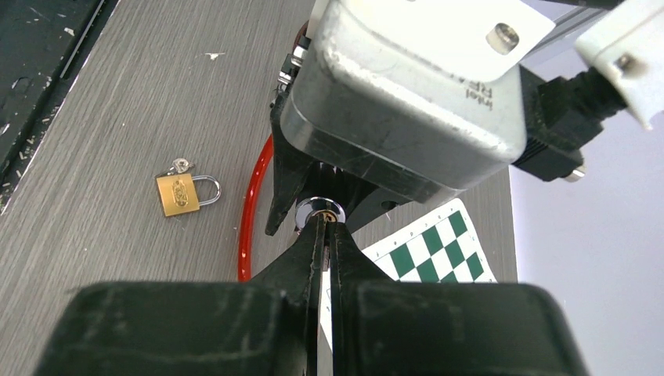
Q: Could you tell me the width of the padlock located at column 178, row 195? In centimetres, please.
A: 3.7 centimetres.
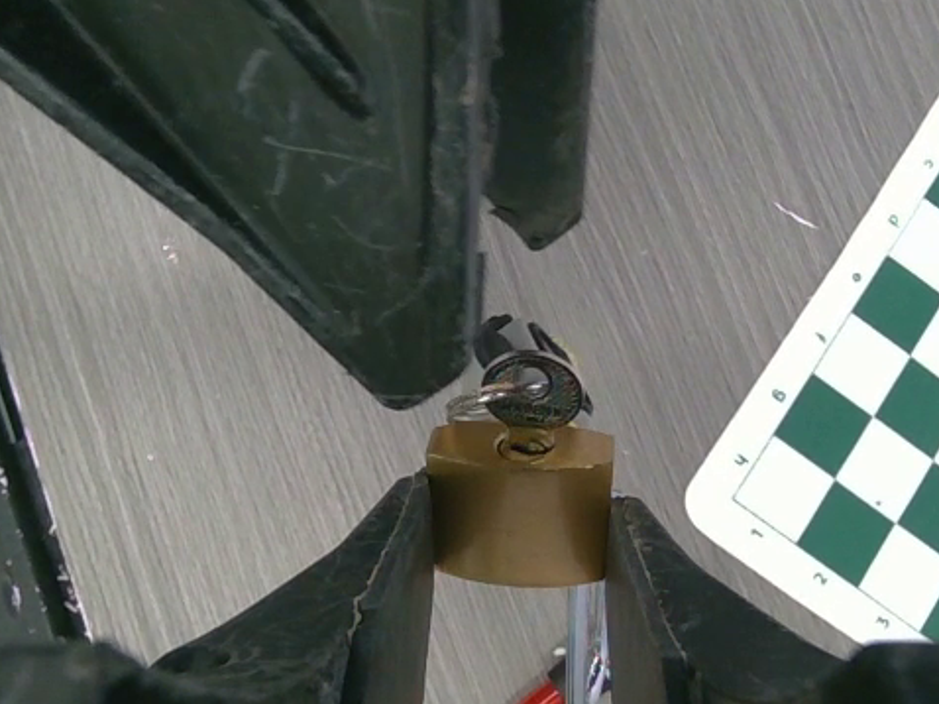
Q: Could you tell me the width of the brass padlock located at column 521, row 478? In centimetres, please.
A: 2.9 centimetres.
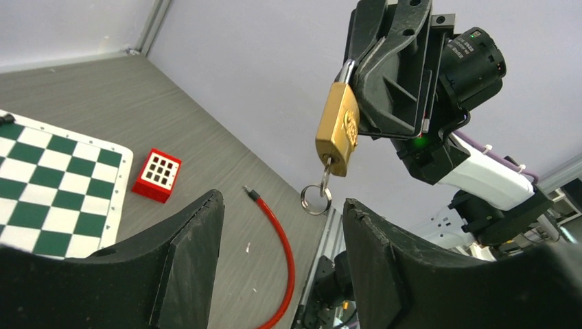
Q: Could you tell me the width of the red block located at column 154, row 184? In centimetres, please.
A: 6.4 centimetres.
